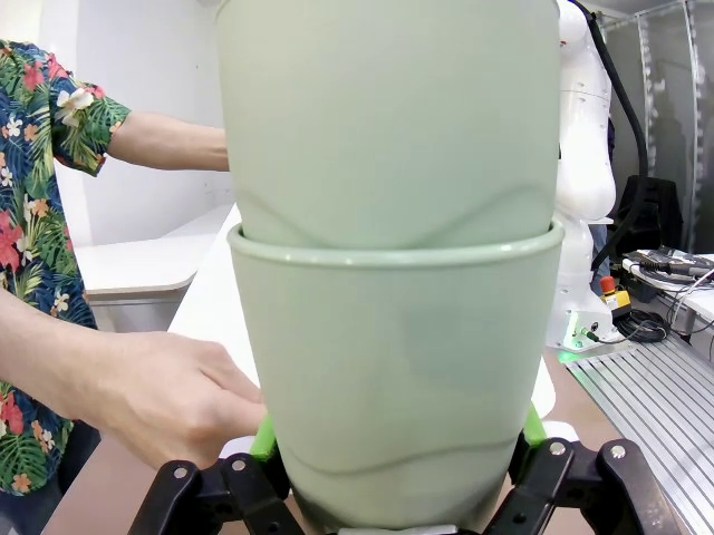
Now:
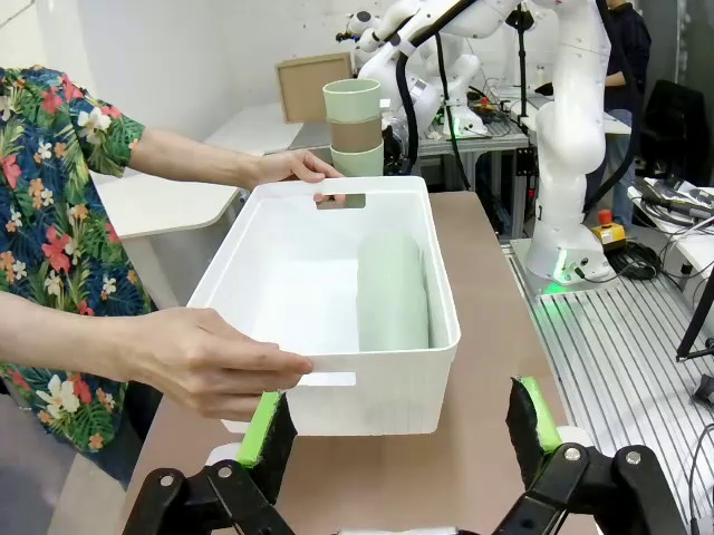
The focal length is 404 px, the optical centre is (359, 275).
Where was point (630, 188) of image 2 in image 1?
[625, 260]
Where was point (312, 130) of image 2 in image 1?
hidden
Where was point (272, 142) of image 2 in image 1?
hidden
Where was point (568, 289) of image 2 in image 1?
[581, 356]
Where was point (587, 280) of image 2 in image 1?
[601, 342]
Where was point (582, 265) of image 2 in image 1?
[593, 330]
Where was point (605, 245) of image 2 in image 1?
[611, 311]
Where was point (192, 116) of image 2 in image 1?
[168, 202]
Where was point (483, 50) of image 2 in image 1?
hidden
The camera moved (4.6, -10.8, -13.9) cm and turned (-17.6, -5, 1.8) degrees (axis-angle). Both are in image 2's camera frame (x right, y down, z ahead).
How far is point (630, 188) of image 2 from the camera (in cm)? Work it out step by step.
Same point in image 1: (625, 260)
Lens distortion: too large to triangulate
Depth by eye ≈ 106.7 cm
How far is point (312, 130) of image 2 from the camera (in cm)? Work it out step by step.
Same point in image 1: hidden, so can't triangulate
Depth by eye ≈ 206.2 cm
